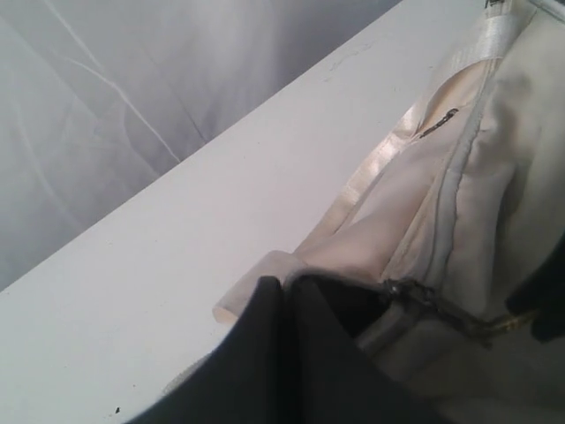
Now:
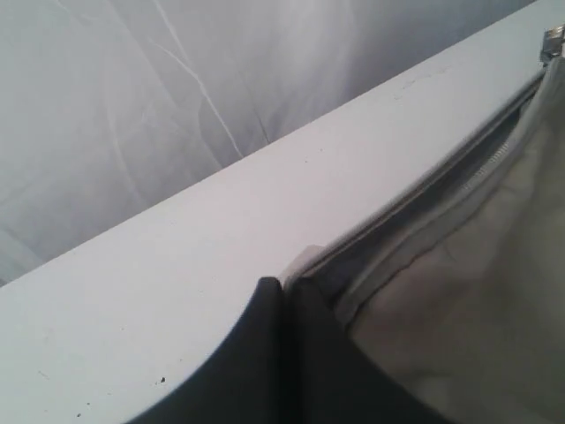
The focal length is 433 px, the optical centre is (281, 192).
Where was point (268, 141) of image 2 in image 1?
[205, 142]
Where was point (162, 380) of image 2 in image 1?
[117, 410]
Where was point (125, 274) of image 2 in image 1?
[66, 305]
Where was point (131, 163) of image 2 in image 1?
[59, 186]
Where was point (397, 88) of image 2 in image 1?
[325, 71]
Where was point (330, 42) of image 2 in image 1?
[251, 32]
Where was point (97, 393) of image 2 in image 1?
out of view
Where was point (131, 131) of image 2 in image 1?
[51, 151]
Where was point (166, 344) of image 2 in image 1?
[118, 372]
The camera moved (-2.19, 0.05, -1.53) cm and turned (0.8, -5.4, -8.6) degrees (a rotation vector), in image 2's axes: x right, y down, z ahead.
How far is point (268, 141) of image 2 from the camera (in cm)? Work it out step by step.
Same point in image 1: (205, 142)
Lens distortion: small
Corrected for the turn = (205, 142) rotated by (-0.8, 5.4, 8.6) degrees = (254, 141)
Shift in x = 254 - 268 = -14 px
Pixels from centre = 254 - 281 = -27 px
Depth = (focal length · move right - pixels from centre · move ahead) / shift = (433 · (-2.19) - (-27) · (-1.53)) / (-14) = (-948.27 - 41.31) / (-14) = -989.58 / (-14) = 70.7 cm
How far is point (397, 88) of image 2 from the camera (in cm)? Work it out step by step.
Same point in image 1: (325, 71)
Lens distortion: small
Corrected for the turn = (325, 71) rotated by (-0.8, 5.4, 8.6) degrees = (384, 87)
Shift in x = 384 - 397 = -13 px
Pixels from centre = 384 - 281 = 103 px
Depth = (focal length · move right - pixels from centre · move ahead) / shift = (433 · (-2.19) - 103 · (-1.53)) / (-13) = (-948.27 - (-157.59)) / (-13) = -790.68 / (-13) = 60.8 cm
